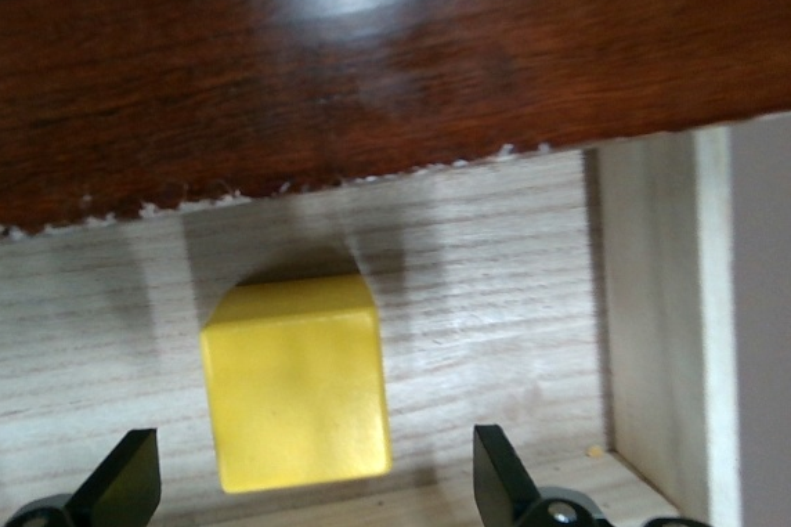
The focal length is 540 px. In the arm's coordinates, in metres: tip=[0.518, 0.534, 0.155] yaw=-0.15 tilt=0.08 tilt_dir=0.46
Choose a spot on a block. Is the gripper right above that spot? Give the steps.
Block: pixel (298, 382)
Going straight down, the gripper lands at: (316, 436)
Error right in the picture ≈ -0.004 m
Error up in the picture ≈ 0.023 m
Picture right, in the arm's axes = (cos(yaw), sin(yaw)) = (cos(-0.15), sin(-0.15)) = (0.989, -0.149)
Picture up, in the arm's axes = (-sin(yaw), cos(yaw)) = (0.149, 0.989)
Move = error right · picture right + error up · picture up = -0.004 · (0.989, -0.149) + 0.023 · (0.149, 0.989) = (-0.001, 0.023) m
Goal = tip + move = (0.518, 0.534) + (-0.001, 0.023) = (0.517, 0.557) m
Distance to move = √((-0.001)² + 0.023²) = 0.023 m
Lined up (within 0.02 m)? 0.023 ≥ 0.02, so no
